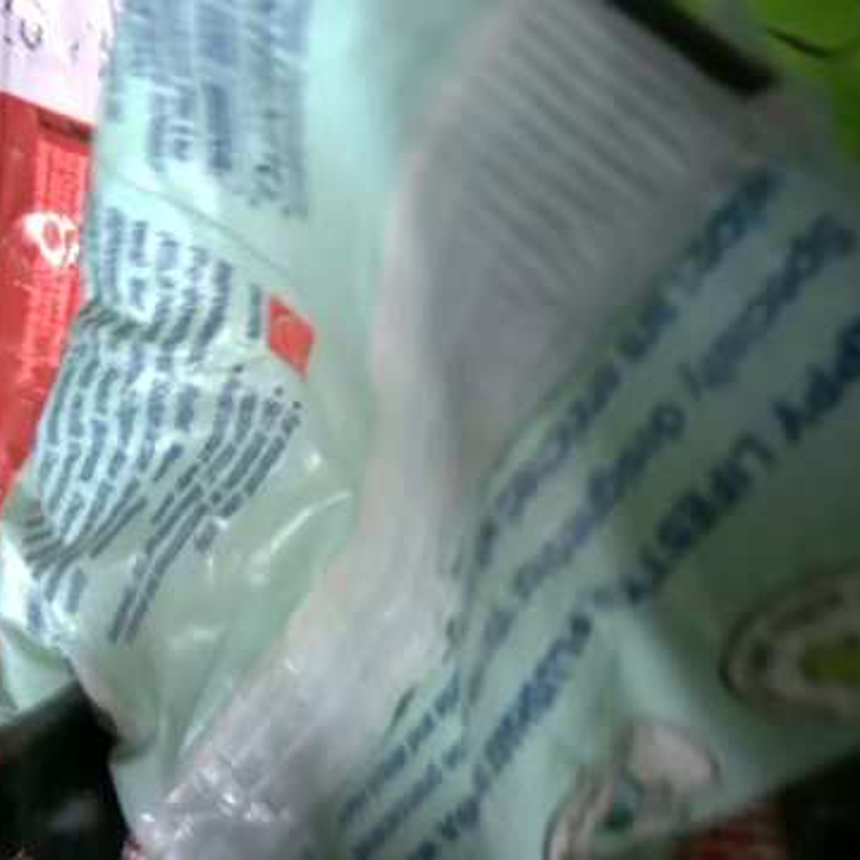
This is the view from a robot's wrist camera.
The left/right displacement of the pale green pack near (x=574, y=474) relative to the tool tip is 1.1 centimetres to the right.
